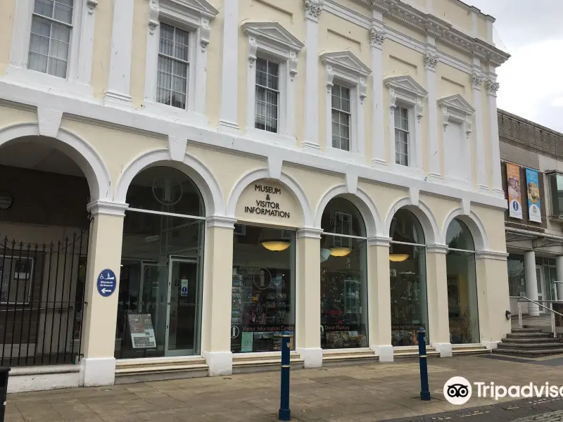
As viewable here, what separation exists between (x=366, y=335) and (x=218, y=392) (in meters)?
5.80

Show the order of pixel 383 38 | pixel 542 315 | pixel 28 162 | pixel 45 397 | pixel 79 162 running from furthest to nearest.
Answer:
pixel 542 315 > pixel 383 38 > pixel 28 162 > pixel 79 162 > pixel 45 397

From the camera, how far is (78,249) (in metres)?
13.3

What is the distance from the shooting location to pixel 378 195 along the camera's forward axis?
14.4 metres

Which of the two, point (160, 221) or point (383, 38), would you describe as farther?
point (383, 38)

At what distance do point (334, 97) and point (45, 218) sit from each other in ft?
26.2

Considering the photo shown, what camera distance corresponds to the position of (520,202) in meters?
21.4

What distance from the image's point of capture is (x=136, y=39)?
10997 mm

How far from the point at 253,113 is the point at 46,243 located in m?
5.88

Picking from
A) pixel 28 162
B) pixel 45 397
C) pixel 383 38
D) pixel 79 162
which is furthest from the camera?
pixel 383 38

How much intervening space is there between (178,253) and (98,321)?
7.49ft

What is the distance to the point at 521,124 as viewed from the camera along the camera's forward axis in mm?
22651

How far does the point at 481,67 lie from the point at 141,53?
12387 mm

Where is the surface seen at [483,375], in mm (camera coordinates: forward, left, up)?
(11627, -4441, -3623)

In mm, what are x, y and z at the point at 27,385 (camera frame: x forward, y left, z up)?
(8770, 4177, -2868)

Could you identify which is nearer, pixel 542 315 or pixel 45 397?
pixel 45 397

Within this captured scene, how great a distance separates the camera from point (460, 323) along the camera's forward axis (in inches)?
635

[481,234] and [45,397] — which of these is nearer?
[45,397]

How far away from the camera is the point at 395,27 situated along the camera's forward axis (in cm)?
1583

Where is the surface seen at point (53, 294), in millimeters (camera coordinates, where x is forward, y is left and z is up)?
(12818, 5480, -2007)

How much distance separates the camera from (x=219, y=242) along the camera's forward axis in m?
11.3

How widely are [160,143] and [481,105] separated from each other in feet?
39.4

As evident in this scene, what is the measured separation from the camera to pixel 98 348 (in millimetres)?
9553
